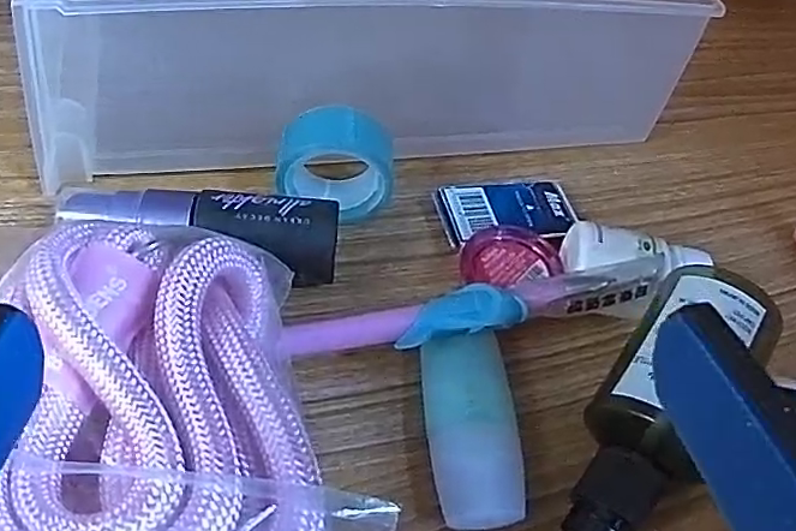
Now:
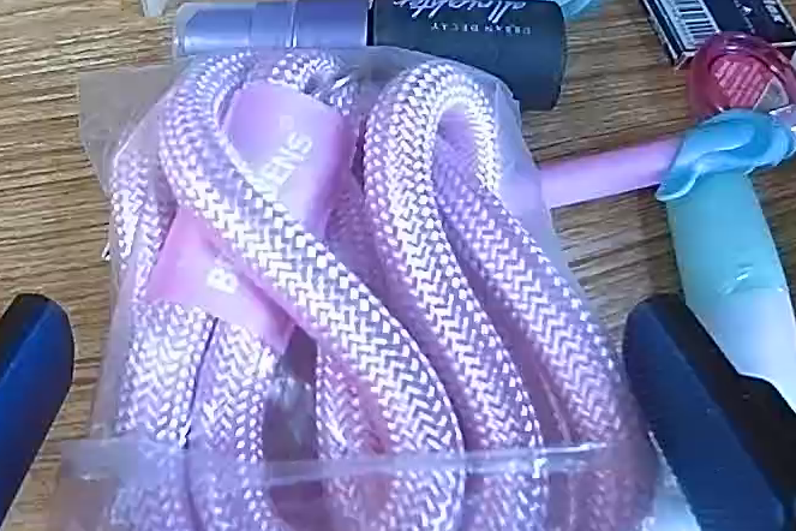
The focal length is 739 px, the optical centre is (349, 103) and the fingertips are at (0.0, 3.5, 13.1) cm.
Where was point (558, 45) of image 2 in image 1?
[333, 233]
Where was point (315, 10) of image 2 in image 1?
[156, 199]
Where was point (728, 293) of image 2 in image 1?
[455, 423]
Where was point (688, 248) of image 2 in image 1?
[429, 388]
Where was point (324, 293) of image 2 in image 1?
[114, 379]
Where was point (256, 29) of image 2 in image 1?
[113, 209]
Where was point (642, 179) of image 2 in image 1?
[391, 335]
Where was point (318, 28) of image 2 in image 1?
[156, 211]
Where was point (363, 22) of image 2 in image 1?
[188, 209]
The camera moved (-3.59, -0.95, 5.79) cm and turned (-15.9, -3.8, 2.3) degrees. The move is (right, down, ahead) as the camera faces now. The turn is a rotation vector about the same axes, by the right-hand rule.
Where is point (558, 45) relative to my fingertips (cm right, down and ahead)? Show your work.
Match in image 1: (333, 233)
Lens distortion: small
Without the rotation = (333, 233) rotated by (15.9, 3.8, -2.3) degrees = (383, 26)
Shift in x = 383 - 558 = -175 px
Pixels from centre = 383 - 349 = 34 px
Depth = (focal length · move right - pixels from centre · move ahead) / shift = (739 · (-3.59) - 34 · 5.79) / (-175) = (-2653.01 - 196.86) / (-175) = -2849.87 / (-175) = 16.3 cm
Right of the camera ≈ 4.8 cm
Down from the camera ≈ -1.3 cm
Offset = (right, down, depth) - fingertips = (4.8, -1.3, 16.3) - (0.0, 3.5, 13.1) = (4.8, -4.8, 3.2) cm
If I closed now, would that point be between the fingertips? no
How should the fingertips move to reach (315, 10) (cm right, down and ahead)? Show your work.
Match in image 1: (156, 199)
Lens distortion: small
Without the rotation = (156, 199) rotated by (15.9, 3.8, -2.3) degrees = (207, -1)
Shift in x = 207 - 315 = -108 px
Pixels from centre = 207 - 349 = -142 px
Depth = (focal length · move right - pixels from centre · move ahead) / shift = (739 · (-3.59) - (-142) · 5.79) / (-108) = (-2653.01 - (-822.18)) / (-108) = -1830.83 / (-108) = 17.0 cm
Right of the camera = (x - centre x) · depth / focal length = (315 - 349) · 17.0 / 739 = -0.8 cm
Down from the camera = (y - centre y) · depth / focal length = (10 - 103) · 17.0 / 739 = -2.1 cm
Offset = (right, down, depth) - fingertips = (-0.8, -2.1, 17.0) - (0.0, 3.5, 13.1) = (-0.8, -5.6, 3.9) cm
If I closed now, would that point be between the fingertips? no
